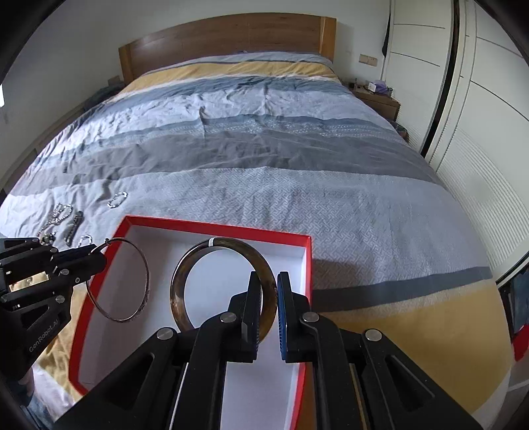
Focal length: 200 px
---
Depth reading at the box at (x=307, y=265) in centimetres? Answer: ~16.5 centimeters.
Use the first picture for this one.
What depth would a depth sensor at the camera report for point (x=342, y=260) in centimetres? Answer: ~20.0 centimeters.
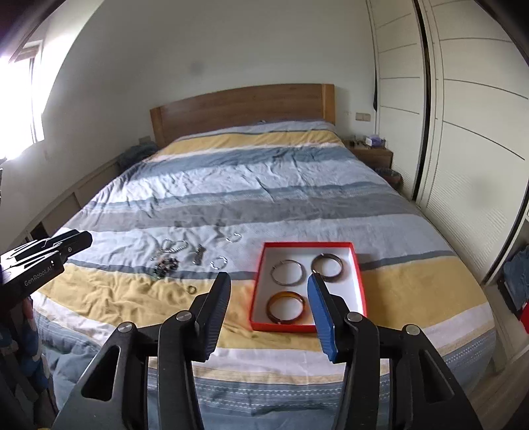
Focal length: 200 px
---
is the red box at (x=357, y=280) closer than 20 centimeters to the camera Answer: No.
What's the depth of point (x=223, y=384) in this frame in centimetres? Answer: ~23.8 centimeters.
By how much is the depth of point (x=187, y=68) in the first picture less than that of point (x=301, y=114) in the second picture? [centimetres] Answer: 75.8 centimeters.
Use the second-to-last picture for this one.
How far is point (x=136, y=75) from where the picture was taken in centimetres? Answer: ~117.1 centimeters.
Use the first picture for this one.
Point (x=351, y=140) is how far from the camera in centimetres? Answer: ~38.0 centimeters.
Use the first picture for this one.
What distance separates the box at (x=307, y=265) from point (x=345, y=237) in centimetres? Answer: ~7.8 centimeters.
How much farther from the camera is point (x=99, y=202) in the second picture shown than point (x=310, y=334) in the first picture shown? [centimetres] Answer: 80.4 centimeters.
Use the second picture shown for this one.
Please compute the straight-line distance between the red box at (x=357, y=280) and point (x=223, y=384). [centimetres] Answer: ~31.3 centimeters.
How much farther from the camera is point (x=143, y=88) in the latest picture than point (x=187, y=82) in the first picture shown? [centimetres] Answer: 63.2 centimeters.
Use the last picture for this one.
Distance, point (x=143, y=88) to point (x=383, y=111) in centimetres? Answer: ~250.7 centimeters.
